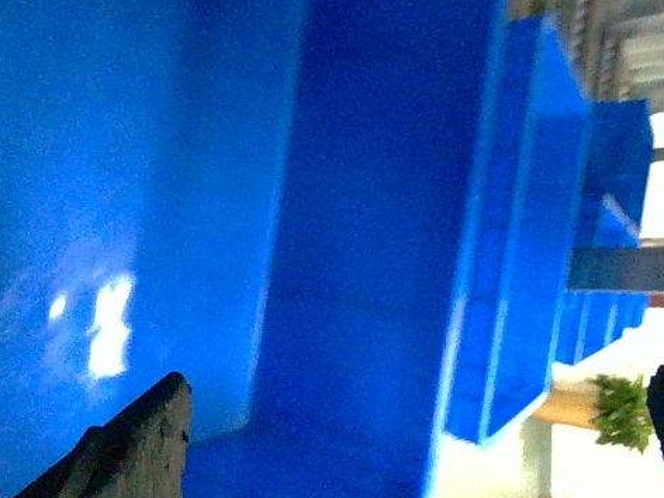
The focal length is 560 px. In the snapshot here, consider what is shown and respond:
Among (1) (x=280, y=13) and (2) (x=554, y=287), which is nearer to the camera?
(1) (x=280, y=13)

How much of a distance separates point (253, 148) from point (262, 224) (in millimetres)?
56

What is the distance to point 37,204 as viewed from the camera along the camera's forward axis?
0.28 m

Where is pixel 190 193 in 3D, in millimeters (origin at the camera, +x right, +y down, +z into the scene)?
(-90, -36, 367)

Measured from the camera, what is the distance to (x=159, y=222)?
0.35 metres

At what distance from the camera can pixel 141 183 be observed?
0.34 metres

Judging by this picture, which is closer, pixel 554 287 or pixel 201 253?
pixel 201 253

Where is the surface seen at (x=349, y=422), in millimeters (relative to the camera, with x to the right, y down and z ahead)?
(13, 121, 389)

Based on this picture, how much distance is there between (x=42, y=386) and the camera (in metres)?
0.29

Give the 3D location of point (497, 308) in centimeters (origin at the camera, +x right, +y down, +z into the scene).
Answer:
(15.0, 5.4, 50.1)

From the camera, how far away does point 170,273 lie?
357 millimetres

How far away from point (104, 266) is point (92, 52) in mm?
115

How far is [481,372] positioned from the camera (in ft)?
1.65

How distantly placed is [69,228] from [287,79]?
20.6 centimetres

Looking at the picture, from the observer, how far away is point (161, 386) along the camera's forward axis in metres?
0.09

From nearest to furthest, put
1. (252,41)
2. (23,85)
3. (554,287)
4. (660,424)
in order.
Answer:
(660,424) → (23,85) → (252,41) → (554,287)

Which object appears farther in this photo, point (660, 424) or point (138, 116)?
point (138, 116)

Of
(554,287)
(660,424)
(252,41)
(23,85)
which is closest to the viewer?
(660,424)

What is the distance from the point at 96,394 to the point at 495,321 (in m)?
0.34

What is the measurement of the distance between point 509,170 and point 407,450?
27.1 cm

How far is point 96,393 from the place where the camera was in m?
0.32

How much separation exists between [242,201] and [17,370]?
0.590 feet

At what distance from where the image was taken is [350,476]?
37.0cm
